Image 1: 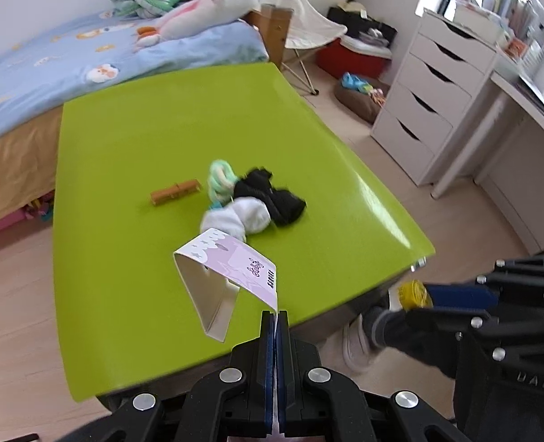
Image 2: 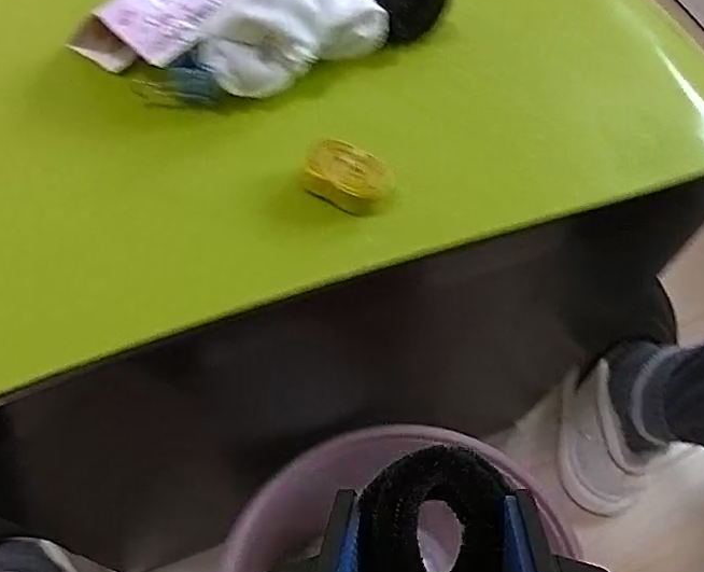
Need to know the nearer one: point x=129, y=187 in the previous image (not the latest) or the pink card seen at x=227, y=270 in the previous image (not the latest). The pink card seen at x=227, y=270 in the previous image (not the latest).
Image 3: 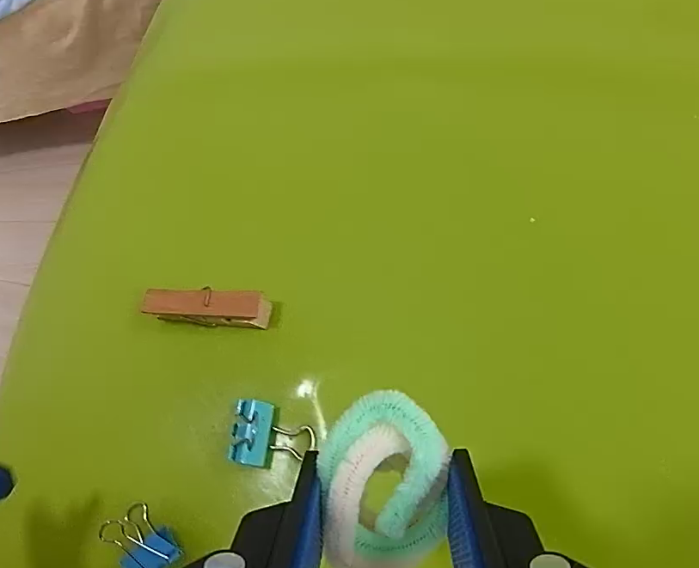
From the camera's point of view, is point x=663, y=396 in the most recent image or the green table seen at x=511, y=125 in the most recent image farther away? The green table seen at x=511, y=125 in the most recent image.
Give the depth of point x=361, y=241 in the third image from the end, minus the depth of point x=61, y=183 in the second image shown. 9.0 centimetres.
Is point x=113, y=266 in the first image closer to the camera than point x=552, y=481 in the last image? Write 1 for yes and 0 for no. 0
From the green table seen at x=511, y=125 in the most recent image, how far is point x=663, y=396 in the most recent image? 13.4 centimetres.
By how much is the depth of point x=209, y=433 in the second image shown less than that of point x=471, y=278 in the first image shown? 51.9 centimetres.
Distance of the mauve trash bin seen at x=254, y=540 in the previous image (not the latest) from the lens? 34.8 centimetres.
